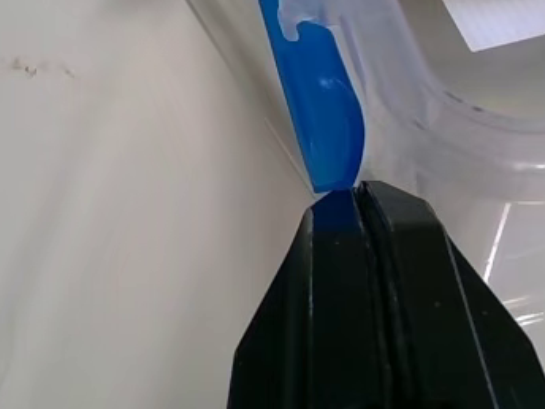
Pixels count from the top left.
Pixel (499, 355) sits 6.1 cm from the camera.
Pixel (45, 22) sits 23.9 cm from the camera.
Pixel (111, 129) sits 21.0 cm from the camera.
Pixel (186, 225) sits 18.7 cm from the camera.
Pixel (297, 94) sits 11.0 cm from the camera.
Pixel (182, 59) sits 22.0 cm from the camera.
